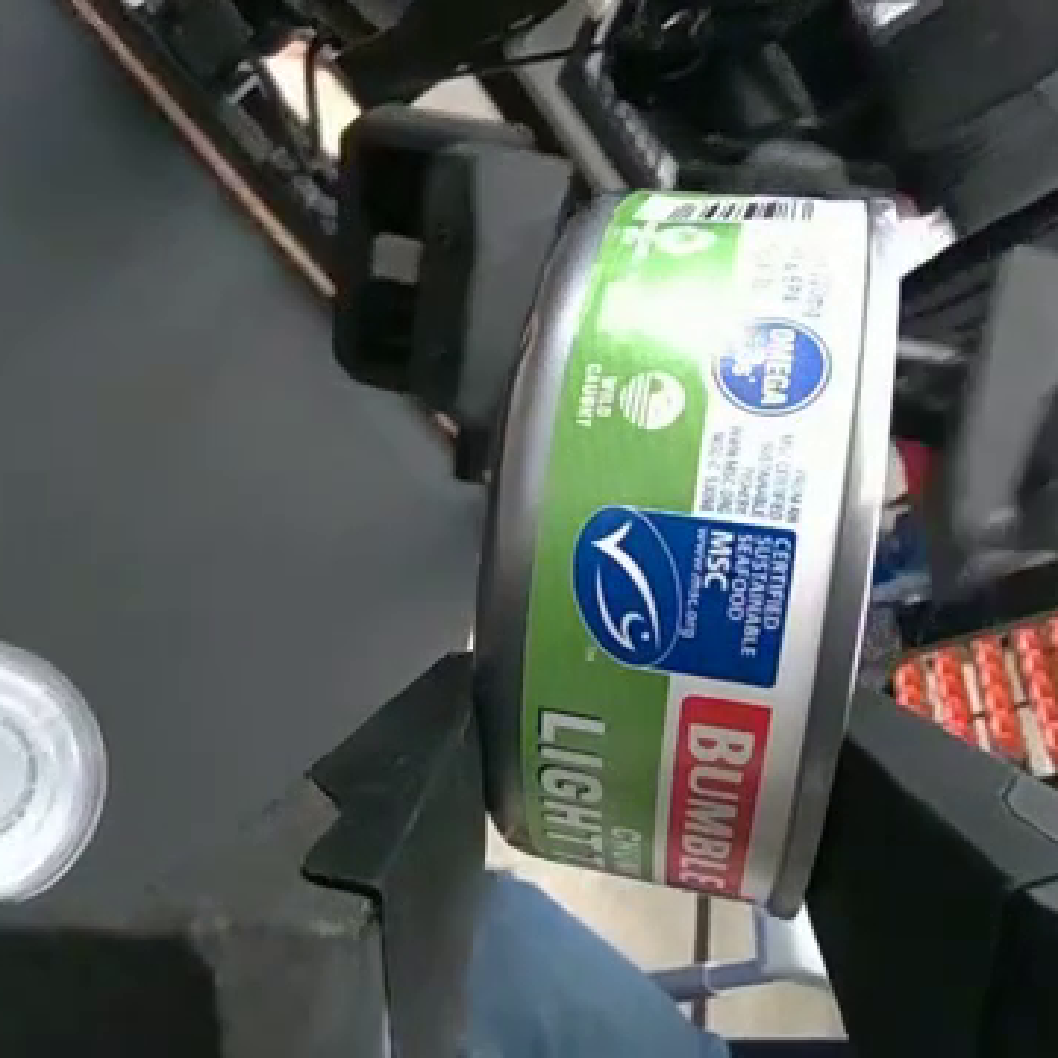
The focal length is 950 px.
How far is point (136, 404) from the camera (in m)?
0.450
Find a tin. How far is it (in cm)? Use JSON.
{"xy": [700, 407], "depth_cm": 8.3}
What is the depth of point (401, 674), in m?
0.542
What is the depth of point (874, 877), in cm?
7.4
